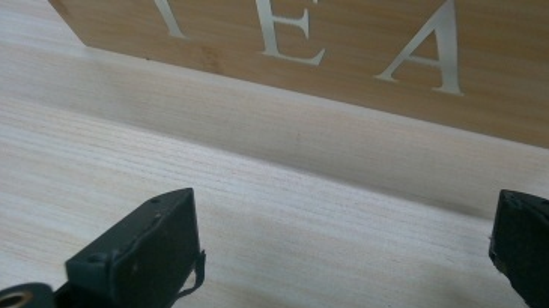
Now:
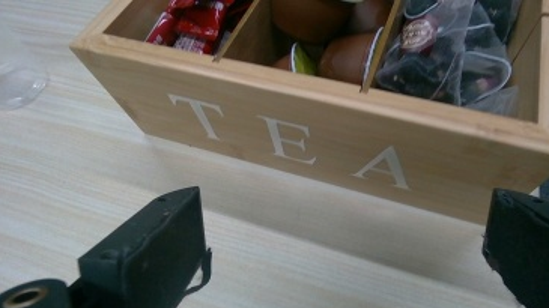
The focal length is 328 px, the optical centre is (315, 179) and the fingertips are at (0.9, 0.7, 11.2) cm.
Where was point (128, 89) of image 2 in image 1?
out of view
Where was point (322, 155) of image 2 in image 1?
[334, 43]
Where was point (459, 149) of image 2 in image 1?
out of view
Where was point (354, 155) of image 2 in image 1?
[384, 33]
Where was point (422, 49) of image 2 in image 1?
out of view
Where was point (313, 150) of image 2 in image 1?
[321, 36]
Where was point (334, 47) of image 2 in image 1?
out of view
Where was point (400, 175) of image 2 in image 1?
[453, 64]
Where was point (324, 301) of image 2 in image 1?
[339, 255]
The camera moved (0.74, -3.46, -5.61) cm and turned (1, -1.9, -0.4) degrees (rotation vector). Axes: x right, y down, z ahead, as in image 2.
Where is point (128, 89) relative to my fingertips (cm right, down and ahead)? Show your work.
In image 1: out of view, so can't triangulate
Depth ≈ 18.2 cm
Right of the camera ≈ -10.5 cm
Down from the camera ≈ -5.1 cm
Offset = (right, down, depth) - fingertips = (-10.5, -5.1, 18.2) - (0.9, 0.7, 11.2) = (-11.4, -5.8, 7.0) cm
Between the fingers? no
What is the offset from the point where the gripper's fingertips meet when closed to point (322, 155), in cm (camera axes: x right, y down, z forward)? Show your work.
In image 1: (334, 43)
Lens distortion: small
Without the rotation = (334, 43) rotated by (-1, 1.9, 0.4) degrees = (346, 50)
Disparity in y = 50 - 155 = -105 px
Pixels from centre = 50 - 179 = -129 px
Depth = (focal length · move down - pixels from centre · move ahead) / disparity = (328 · (-3.46) - (-129) · (-5.61)) / (-105) = (-1134.88 - 723.69) / (-105) = -1858.57 / (-105) = 17.7 cm
Right of the camera = (x - centre x) · depth / focal length = (322 - 315) · 17.7 / 328 = 0.4 cm
Down from the camera = (y - centre y) · depth / focal length = (155 - 179) · 17.7 / 328 = -1.3 cm
Offset = (right, down, depth) - fingertips = (0.4, -1.3, 17.7) - (0.9, 0.7, 11.2) = (-0.5, -2.0, 6.5) cm
Between the fingers? no
